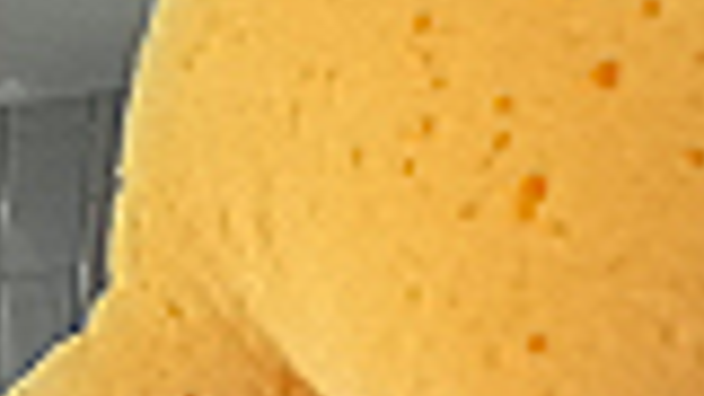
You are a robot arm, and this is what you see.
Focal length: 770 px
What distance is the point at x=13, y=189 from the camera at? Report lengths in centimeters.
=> 72.3
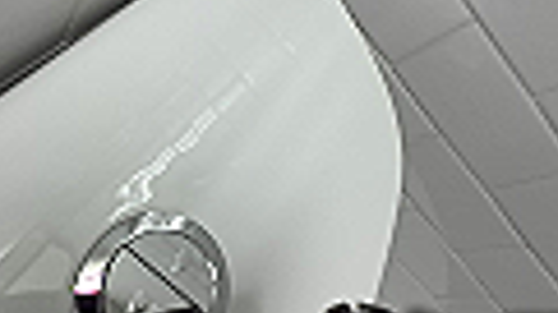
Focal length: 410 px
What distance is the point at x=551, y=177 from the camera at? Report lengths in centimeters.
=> 34.9
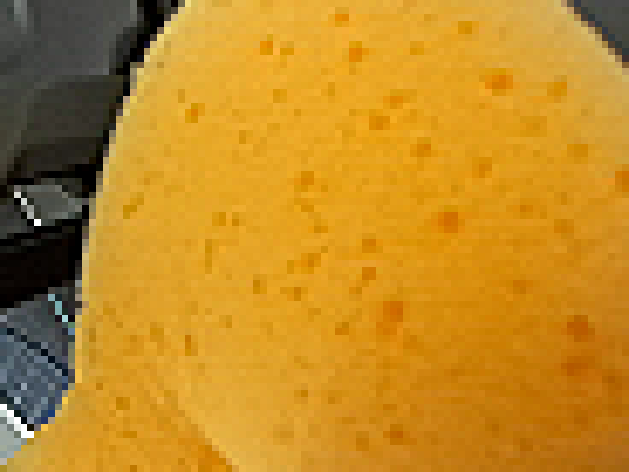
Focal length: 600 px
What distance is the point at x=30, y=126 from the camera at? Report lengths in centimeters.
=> 19.2
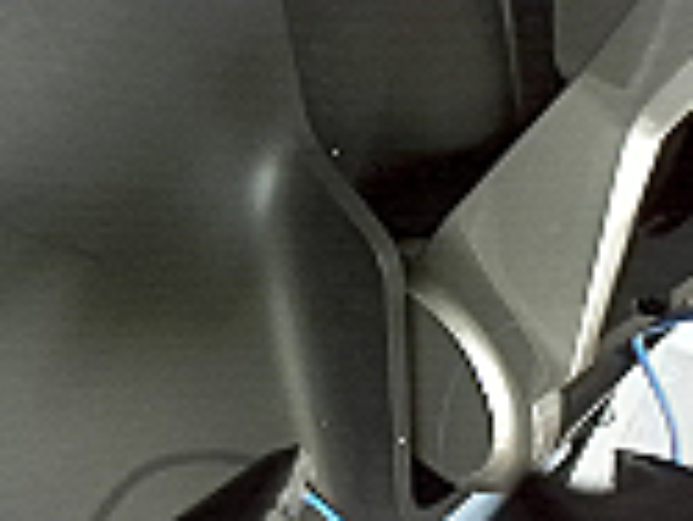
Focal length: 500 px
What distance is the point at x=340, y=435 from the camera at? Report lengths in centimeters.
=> 24.1
